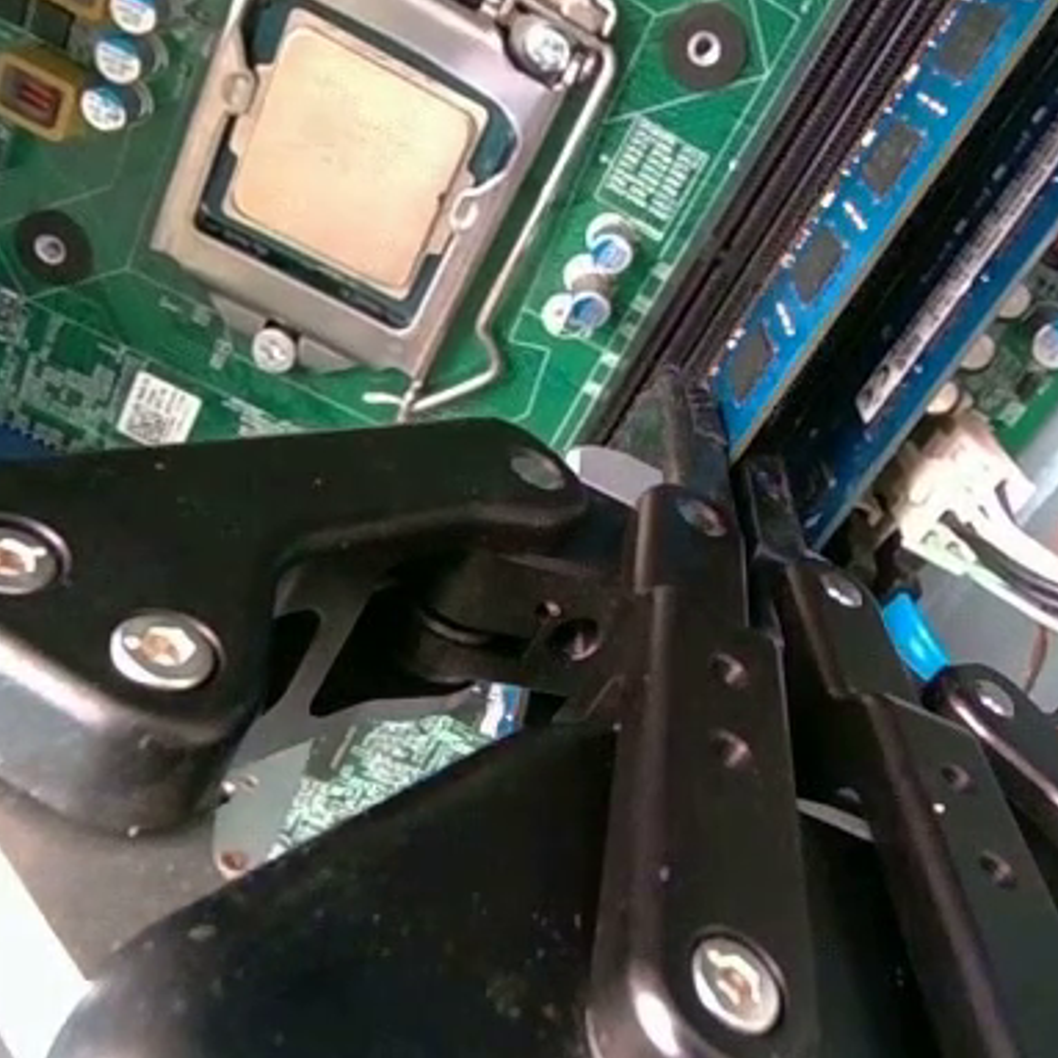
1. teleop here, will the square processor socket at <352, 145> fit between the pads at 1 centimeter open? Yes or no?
no
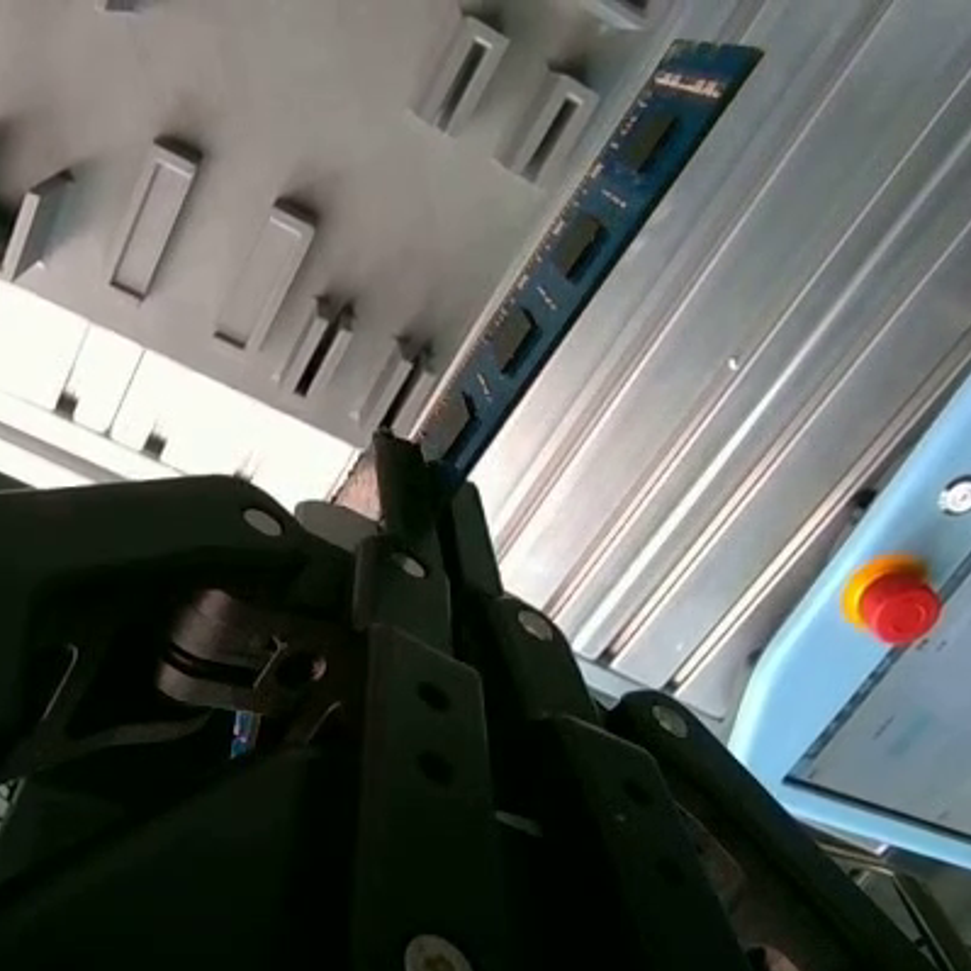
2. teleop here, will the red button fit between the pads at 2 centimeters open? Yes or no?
no
